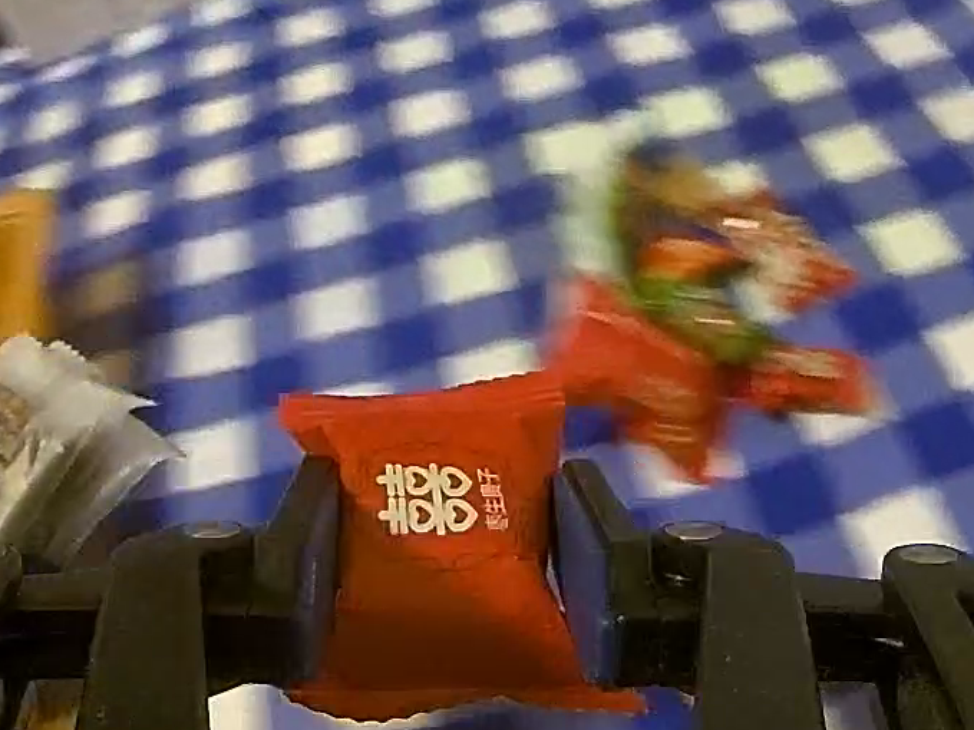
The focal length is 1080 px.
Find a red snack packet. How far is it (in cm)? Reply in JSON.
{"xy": [446, 604], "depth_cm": 11.9}
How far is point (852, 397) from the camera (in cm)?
33.3
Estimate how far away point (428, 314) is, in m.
0.413
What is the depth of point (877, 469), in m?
0.312
